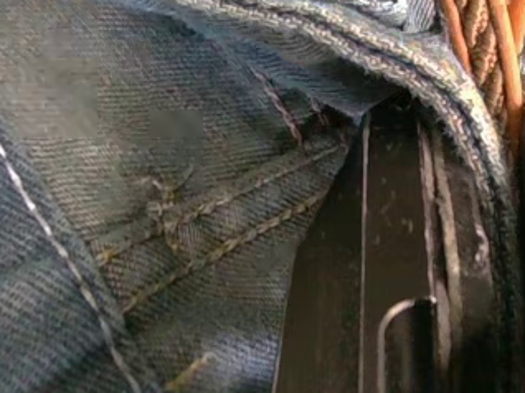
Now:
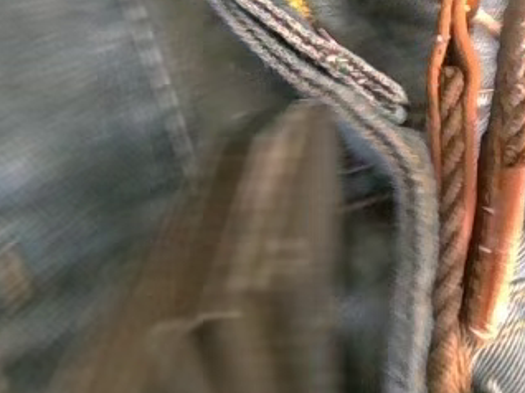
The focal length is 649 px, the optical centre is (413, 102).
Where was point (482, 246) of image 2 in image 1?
moved
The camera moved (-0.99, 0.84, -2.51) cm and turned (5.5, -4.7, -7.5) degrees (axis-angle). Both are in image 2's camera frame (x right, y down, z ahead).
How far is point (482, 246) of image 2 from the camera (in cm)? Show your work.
Same point in image 1: it moved, so can't triangulate
Depth by eye ~ 9.9 cm
